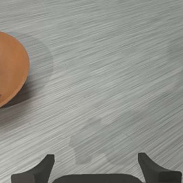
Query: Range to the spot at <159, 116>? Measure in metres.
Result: 0.218 meters
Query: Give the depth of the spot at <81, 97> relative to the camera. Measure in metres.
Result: 0.218 meters
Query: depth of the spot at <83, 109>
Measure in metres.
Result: 0.210 meters
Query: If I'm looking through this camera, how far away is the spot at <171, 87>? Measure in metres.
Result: 0.242 meters
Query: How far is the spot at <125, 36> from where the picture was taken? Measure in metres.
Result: 0.283 meters
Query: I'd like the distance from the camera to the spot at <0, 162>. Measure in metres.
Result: 0.171 meters
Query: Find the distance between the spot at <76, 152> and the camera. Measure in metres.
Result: 0.184 meters
